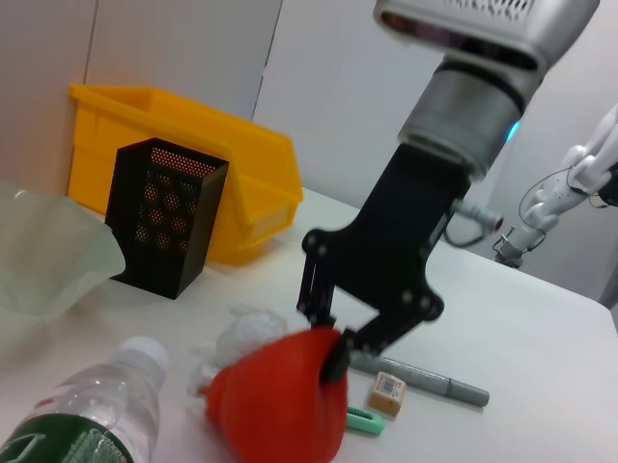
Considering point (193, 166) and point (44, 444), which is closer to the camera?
point (44, 444)

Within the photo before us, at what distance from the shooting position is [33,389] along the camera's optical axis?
34.5 centimetres

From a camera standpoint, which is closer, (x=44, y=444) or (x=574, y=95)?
(x=44, y=444)

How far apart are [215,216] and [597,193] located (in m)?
1.86

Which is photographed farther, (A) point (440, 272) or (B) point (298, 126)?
(B) point (298, 126)

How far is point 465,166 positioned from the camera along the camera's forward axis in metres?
0.32

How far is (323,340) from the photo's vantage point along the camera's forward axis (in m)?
0.33

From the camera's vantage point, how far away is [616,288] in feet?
7.06

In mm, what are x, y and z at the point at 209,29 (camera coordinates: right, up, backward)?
(-119, 261, -753)

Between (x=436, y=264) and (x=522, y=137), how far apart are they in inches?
74.21

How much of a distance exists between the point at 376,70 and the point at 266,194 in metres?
0.34

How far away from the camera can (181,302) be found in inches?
19.20

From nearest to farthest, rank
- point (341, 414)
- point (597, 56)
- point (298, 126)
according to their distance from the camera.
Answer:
point (341, 414) < point (298, 126) < point (597, 56)

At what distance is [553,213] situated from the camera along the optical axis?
2.02 m

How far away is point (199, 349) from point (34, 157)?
0.901 ft

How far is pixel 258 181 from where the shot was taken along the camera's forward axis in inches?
26.13

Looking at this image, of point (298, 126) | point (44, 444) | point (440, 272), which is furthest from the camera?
point (298, 126)

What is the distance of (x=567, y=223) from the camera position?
7.833 feet

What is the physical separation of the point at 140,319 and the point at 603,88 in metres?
2.36

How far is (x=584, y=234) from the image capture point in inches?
93.95

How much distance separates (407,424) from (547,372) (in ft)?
0.71

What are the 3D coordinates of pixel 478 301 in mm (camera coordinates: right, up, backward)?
(206, -80, -693)

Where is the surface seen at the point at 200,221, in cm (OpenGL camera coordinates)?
(-8.4, 1.0, -48.1)
